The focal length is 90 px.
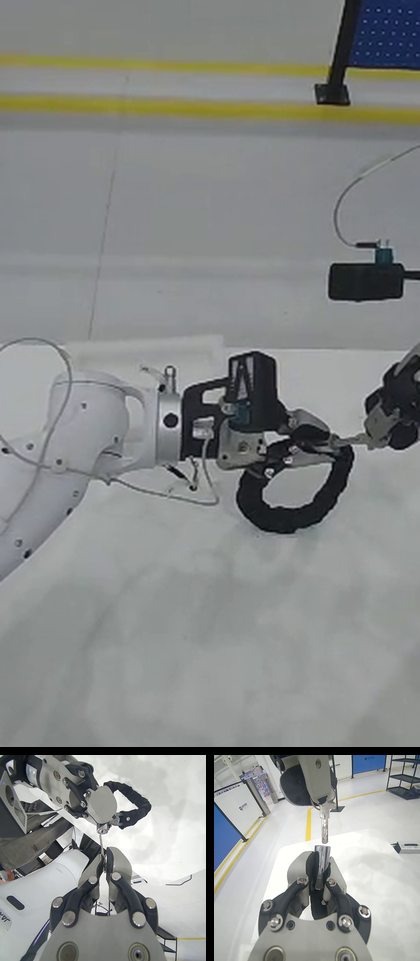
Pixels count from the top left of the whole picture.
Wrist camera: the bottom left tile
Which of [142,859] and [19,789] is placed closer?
[142,859]

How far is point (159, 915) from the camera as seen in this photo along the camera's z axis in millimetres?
1939

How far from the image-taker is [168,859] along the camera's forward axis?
0.404 meters

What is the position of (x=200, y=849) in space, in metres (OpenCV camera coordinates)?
(0.373, -0.033, 0.315)

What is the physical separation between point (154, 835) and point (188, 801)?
0.154 m

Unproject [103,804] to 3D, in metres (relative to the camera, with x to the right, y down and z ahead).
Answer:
(-0.001, -0.077, 0.131)

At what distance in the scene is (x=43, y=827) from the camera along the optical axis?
869 millimetres

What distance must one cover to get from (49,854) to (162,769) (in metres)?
1.366

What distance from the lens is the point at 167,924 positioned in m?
2.016

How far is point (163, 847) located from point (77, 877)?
1.571ft

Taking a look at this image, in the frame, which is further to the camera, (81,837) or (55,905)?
(81,837)

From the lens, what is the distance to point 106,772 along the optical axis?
0.311 m

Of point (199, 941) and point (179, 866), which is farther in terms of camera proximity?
point (199, 941)

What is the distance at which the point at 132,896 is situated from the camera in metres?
0.072

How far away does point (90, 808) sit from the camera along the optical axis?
124mm

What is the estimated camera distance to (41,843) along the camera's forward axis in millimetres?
776

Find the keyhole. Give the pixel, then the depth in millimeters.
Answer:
[102,831], 150 millimeters

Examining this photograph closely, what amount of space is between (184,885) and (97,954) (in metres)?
1.653
